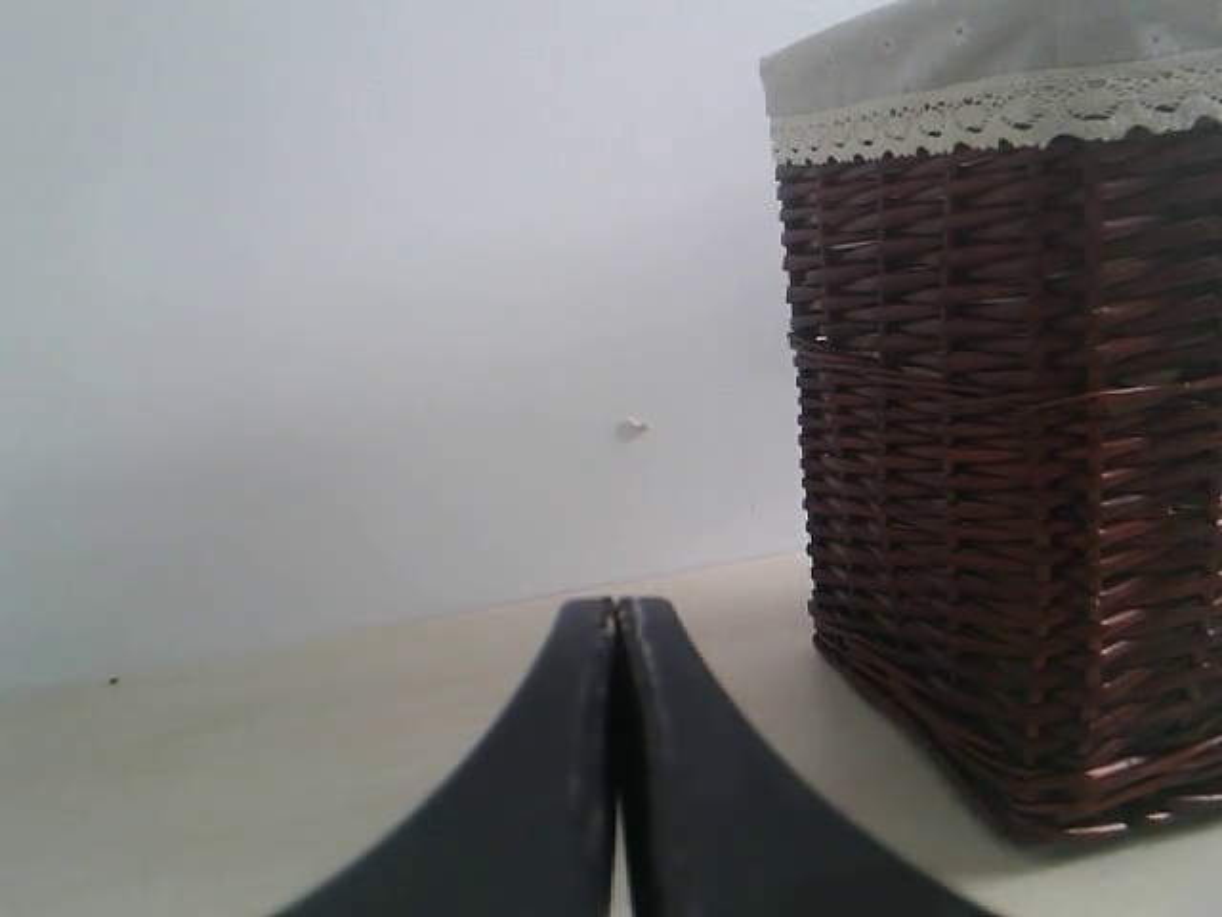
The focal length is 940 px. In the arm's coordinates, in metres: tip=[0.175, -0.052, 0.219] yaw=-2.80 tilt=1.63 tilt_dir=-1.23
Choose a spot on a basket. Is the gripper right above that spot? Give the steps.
Basket: pixel (1007, 304)
Going straight down, the gripper lands: below the image
Error right in the image ≈ 0.154 m
Error up in the image ≈ 0.261 m
Image right, in the arm's axes = (cos(yaw), sin(yaw)) = (cos(-2.80), sin(-2.80)) = (-0.942, -0.335)
Image up, in the arm's axes = (-sin(yaw), cos(yaw)) = (0.335, -0.942)
Move = error right · image right + error up · image up = 0.154 · (-0.942, -0.335) + 0.261 · (0.335, -0.942) = (-0.058, -0.297) m
Goal = tip + move = (0.175, -0.052) + (-0.058, -0.297) = (0.117, -0.349) m
Distance to move = √((-0.058)² + (-0.297)²) = 0.303 m
Lined up (within 0.02 m)? 0.303 ≥ 0.02, so no
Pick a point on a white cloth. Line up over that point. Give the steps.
White cloth: pixel (909, 77)
Going straight down, the gripper lands: below the image
Error right in the image ≈ 0.137 m
Error up in the image ≈ 0.334 m
Image right, in the arm's axes = (cos(yaw), sin(yaw)) = (cos(-2.80), sin(-2.80)) = (-0.942, -0.335)
Image up, in the arm's axes = (-sin(yaw), cos(yaw)) = (0.335, -0.942)
Move = error right · image right + error up · image up = 0.137 · (-0.942, -0.335) + 0.334 · (0.335, -0.942) = (-0.017, -0.361) m
Goal = tip + move = (0.175, -0.052) + (-0.017, -0.361) = (0.158, -0.413) m
Distance to move = √((-0.017)² + (-0.361)²) = 0.361 m
Already lined up (within 0.02 m)? 0.361 ≥ 0.02, so no
